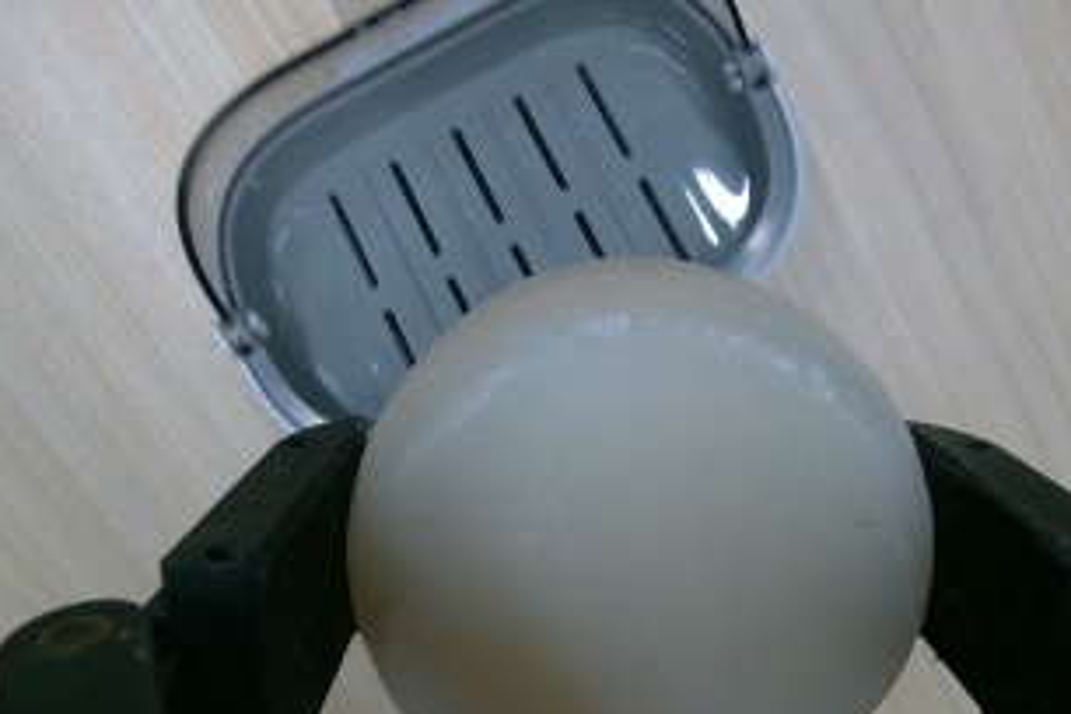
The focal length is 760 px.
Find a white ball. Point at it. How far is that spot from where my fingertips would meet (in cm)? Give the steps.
Where the fingertips would meet: pixel (618, 478), depth: about 11.2 cm
White ball: pixel (638, 519), depth: about 7.7 cm
Ahead = object depth - fingertip depth = 7.7 - 11.2 = -3.5 cm
Right of the fingertips: about -0.1 cm
Down from the fingertips: about 0.2 cm
Straight-line distance = sqrt(ahead^2 + right^2 + down^2) = sqrt((-3.5)^2 + (-0.1)^2 + 0.2^2) = 3.5 cm
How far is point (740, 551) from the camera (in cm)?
7.8
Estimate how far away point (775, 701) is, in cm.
8.3
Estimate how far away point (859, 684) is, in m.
0.083
